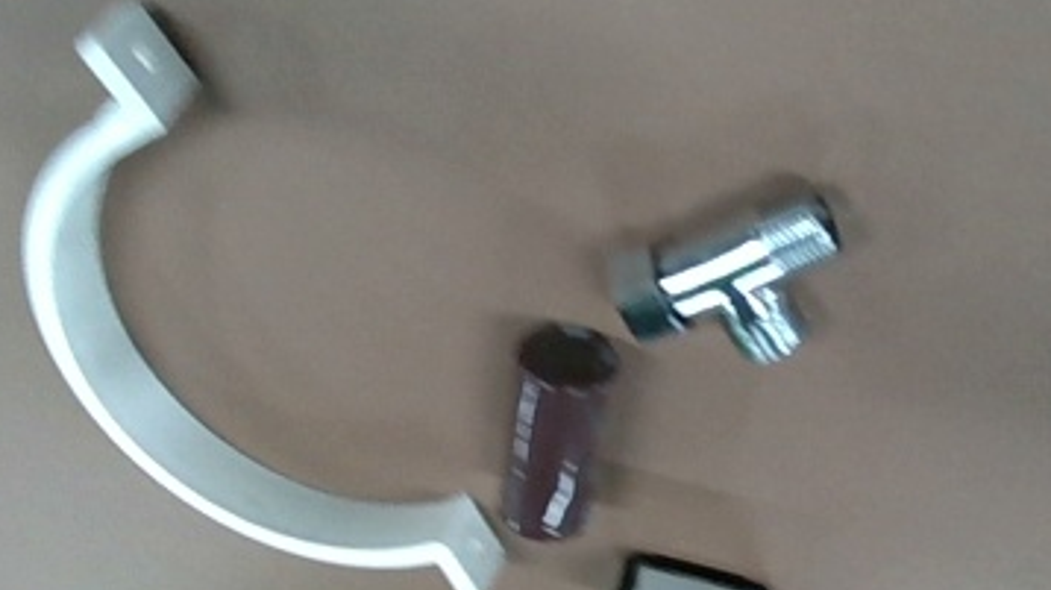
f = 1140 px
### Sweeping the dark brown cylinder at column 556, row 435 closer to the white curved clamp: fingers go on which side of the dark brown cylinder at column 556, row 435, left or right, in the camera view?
right

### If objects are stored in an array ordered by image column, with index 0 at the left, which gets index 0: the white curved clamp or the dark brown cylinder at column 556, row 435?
the white curved clamp

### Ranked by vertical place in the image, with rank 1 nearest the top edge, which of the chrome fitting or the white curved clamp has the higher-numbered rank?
the white curved clamp

